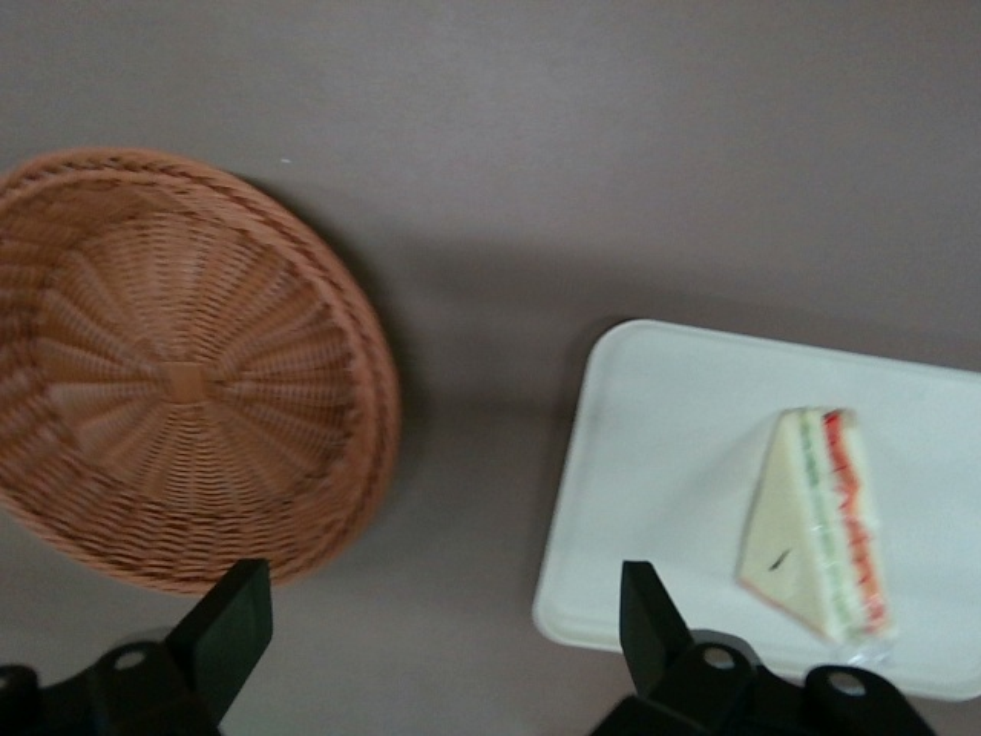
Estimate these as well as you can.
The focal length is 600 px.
### Robot, is the round reddish-brown basket located at (200, 384) under 0.5 m from your finger tips? Yes or no?
Yes.

